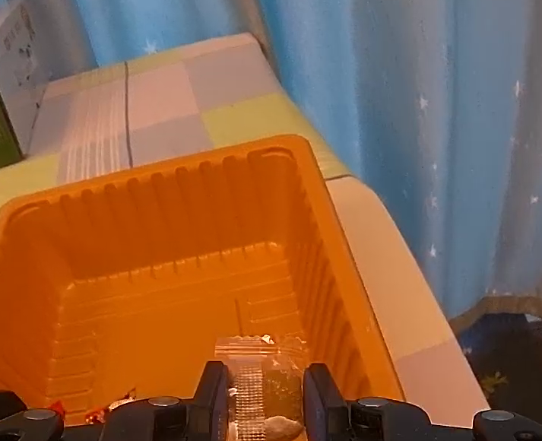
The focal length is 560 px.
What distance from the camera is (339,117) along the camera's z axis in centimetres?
92.5

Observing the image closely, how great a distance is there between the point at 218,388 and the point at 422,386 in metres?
0.20

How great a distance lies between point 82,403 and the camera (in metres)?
0.31

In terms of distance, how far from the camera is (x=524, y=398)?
3.530ft

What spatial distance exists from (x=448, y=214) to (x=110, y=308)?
74.3cm

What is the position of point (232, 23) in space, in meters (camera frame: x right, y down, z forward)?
(-0.054, -0.278, 0.772)

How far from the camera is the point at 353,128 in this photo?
94.3 cm

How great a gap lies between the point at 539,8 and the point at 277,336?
2.357ft

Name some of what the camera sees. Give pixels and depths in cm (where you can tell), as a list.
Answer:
- orange plastic tray [343,247]: 28.4 cm
- clear-wrapped snack [258,391]

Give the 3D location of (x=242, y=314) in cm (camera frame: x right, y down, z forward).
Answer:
(-1.7, 5.8, 34.9)

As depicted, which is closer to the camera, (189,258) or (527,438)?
(527,438)

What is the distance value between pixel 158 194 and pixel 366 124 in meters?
0.62

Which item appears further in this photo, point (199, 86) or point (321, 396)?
point (199, 86)

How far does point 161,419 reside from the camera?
9.3 cm

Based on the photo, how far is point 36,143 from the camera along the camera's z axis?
1.930 ft

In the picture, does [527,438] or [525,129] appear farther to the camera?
[525,129]

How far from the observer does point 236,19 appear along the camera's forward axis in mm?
762

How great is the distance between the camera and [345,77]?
0.89 metres
